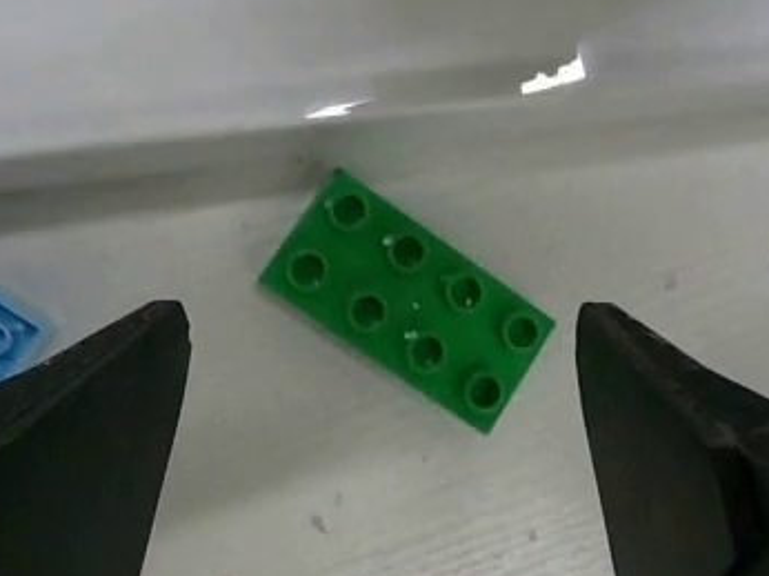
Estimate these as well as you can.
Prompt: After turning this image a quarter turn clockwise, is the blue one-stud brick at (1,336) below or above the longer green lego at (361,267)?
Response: above

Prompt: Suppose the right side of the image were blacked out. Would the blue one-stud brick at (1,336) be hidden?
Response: no

